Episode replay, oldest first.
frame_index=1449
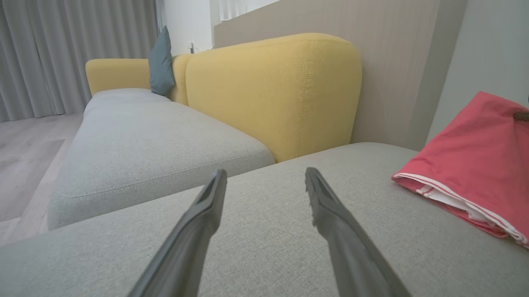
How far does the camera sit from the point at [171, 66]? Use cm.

153.5 cm

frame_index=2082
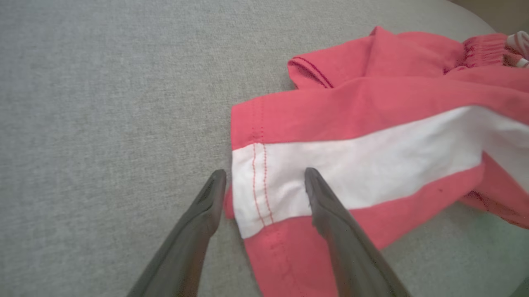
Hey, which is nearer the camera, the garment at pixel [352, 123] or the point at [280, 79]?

the garment at pixel [352, 123]

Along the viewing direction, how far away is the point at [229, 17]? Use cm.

16.2 cm

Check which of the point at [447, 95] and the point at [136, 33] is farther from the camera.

the point at [136, 33]

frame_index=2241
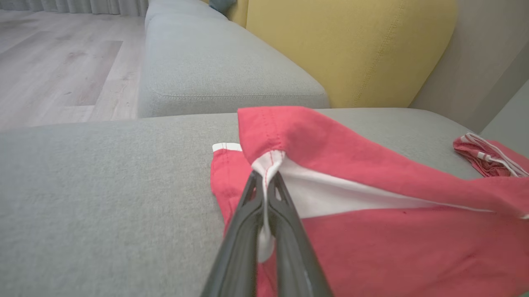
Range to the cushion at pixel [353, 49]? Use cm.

60.9 cm

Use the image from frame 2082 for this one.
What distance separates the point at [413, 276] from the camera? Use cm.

13.3 cm

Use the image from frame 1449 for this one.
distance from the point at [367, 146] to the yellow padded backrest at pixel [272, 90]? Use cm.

33.7 cm

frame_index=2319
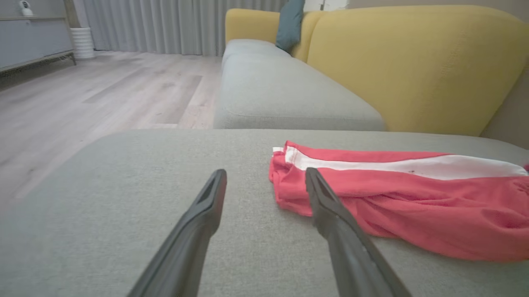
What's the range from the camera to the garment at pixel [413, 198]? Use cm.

21.7 cm

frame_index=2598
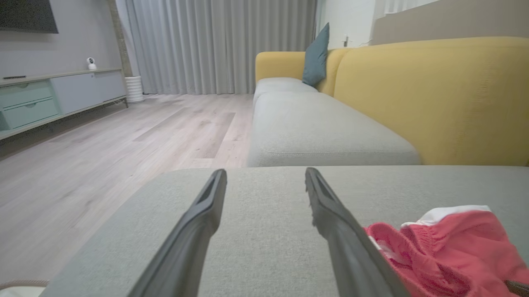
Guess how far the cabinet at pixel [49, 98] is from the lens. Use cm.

161.3 cm

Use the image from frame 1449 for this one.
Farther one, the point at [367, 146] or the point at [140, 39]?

the point at [140, 39]

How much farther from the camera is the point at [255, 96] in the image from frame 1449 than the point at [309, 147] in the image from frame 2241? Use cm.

62.0 cm

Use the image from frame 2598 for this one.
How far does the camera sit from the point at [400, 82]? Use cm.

81.1 cm

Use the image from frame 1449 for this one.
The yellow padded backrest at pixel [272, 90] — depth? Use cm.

65.3 cm

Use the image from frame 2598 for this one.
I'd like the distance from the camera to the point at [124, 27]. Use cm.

303.3 cm

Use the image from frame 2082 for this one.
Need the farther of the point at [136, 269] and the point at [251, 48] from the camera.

the point at [251, 48]

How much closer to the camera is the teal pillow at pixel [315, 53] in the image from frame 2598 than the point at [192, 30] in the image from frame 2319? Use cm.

137.1 cm

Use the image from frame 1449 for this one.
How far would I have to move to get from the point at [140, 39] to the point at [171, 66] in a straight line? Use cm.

202.0 cm

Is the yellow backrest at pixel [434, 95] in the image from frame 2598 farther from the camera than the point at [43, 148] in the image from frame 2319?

no

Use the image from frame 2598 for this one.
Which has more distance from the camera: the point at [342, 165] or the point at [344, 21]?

the point at [344, 21]

